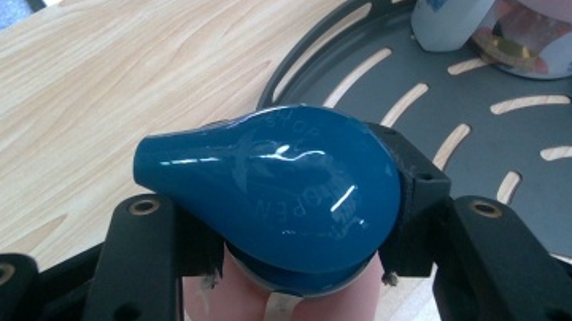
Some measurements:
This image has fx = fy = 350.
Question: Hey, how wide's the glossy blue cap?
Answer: 48 mm

